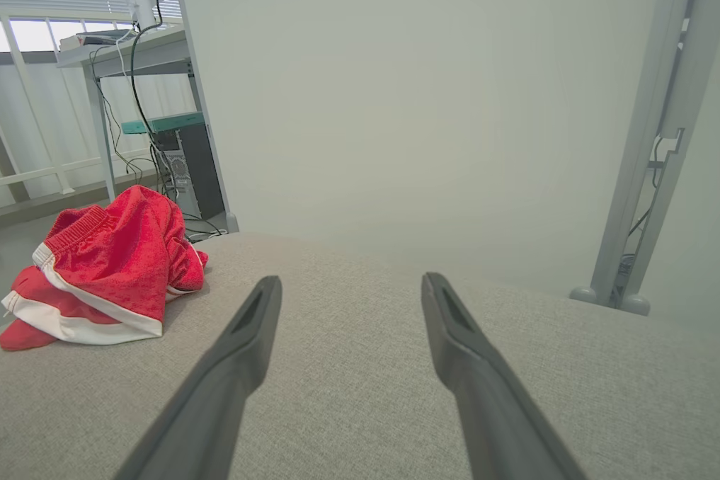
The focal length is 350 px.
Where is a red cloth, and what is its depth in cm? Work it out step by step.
Pixel: (117, 259)
Edge pixels: (97, 206), (106, 343)
Size in pixels = √((106 - 97)² + (343 - 206)²) = 137 px
Real size ≈ 13.4 cm
Distance = focal length · real size / size in pixels = 350 · 13.4 / 137 = 34.2 cm
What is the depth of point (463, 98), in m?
0.575
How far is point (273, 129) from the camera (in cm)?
83.9
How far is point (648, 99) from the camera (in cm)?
44.8
